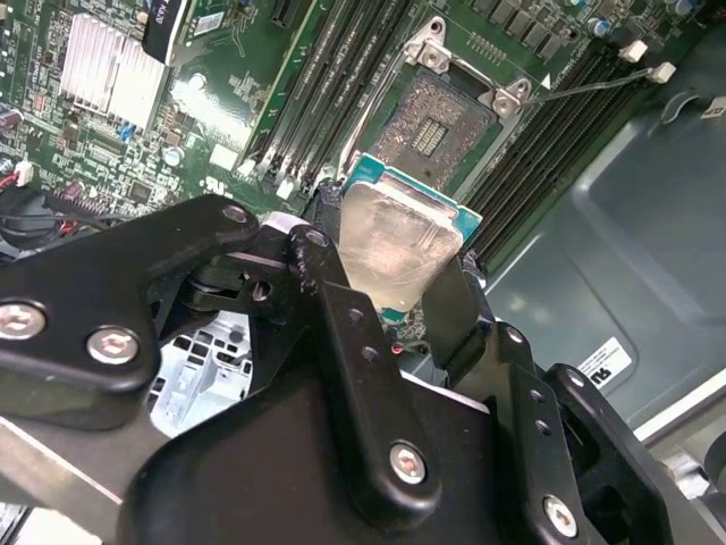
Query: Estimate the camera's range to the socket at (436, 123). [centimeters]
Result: about 24.3 centimeters
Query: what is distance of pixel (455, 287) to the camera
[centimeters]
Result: about 14.3 centimeters
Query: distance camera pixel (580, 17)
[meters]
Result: about 0.218 meters
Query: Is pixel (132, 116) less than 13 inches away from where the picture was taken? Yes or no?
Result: yes
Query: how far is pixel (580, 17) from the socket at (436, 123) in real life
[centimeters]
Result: about 8.4 centimeters
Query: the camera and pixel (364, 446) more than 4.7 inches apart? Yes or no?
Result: no
